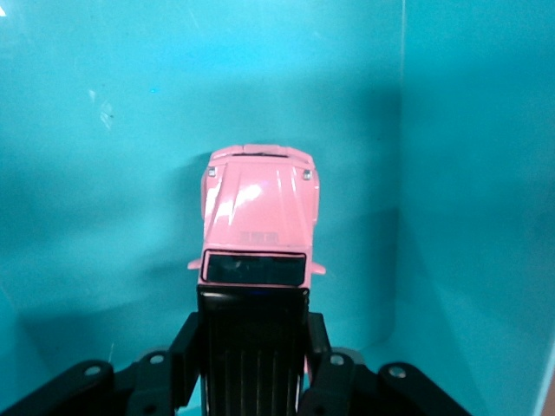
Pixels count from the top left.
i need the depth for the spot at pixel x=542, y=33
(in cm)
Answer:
11.7 centimeters
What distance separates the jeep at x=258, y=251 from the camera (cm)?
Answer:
14.4 centimeters
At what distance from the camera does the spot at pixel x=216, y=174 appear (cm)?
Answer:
14.8 centimeters
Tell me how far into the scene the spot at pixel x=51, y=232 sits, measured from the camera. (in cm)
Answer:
15.3 centimeters
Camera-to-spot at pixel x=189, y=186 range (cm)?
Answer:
16.5 centimeters
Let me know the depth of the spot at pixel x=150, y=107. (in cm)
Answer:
14.7 centimeters
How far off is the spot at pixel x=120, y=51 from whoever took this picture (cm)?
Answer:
13.7 centimeters
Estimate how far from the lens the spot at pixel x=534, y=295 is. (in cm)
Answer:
14.0 centimeters
